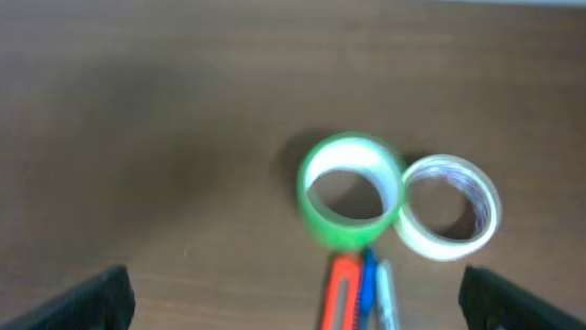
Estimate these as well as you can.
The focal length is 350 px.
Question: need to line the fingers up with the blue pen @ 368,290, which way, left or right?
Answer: Should be right.

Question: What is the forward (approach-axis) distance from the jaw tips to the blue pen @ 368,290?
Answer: About 14.5 centimetres.

